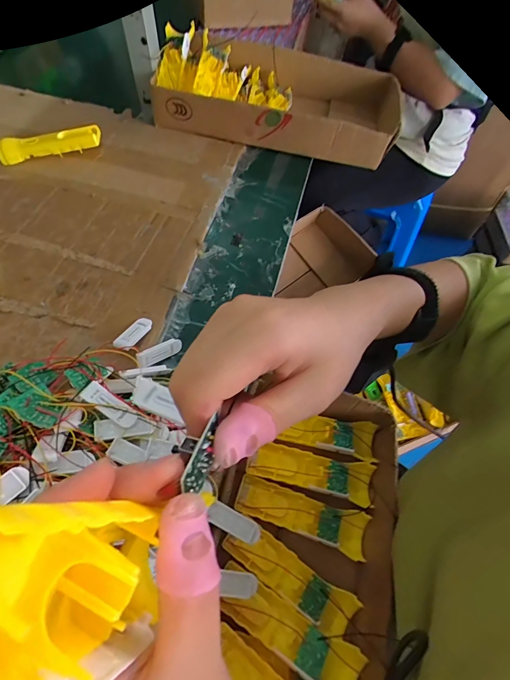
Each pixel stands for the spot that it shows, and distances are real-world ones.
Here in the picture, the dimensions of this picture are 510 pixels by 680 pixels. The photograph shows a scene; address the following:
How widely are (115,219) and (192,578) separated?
535 mm

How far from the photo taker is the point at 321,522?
1.400 feet

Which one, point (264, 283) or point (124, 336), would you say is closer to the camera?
point (124, 336)

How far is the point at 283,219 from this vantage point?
1.912ft

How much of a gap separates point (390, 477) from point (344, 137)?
21.23 inches

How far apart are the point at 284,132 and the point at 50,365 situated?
51.7 cm

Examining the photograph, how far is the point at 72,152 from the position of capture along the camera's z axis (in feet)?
2.010

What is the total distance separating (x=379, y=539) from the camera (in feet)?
1.359

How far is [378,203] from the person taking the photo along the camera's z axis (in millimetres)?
1196

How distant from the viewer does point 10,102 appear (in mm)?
697

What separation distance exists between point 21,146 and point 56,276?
0.958 ft

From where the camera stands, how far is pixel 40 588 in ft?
0.285

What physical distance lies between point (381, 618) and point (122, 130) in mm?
821

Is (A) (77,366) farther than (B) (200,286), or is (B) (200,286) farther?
(B) (200,286)

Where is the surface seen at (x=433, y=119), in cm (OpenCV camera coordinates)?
(41.1, -50.9, 83.1)

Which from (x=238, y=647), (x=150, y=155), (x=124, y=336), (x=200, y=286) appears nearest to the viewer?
(x=238, y=647)

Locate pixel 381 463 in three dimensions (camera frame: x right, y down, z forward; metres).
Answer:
(0.160, 0.156, 0.455)

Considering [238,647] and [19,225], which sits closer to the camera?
[238,647]

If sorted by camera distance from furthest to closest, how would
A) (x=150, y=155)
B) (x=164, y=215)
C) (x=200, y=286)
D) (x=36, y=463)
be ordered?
(x=150, y=155)
(x=164, y=215)
(x=200, y=286)
(x=36, y=463)

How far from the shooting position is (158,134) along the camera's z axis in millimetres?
653

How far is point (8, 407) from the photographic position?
32.7 cm

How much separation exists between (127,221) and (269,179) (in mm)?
254

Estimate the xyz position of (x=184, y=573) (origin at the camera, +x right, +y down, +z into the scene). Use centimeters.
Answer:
(-2.1, 7.0, 10.8)
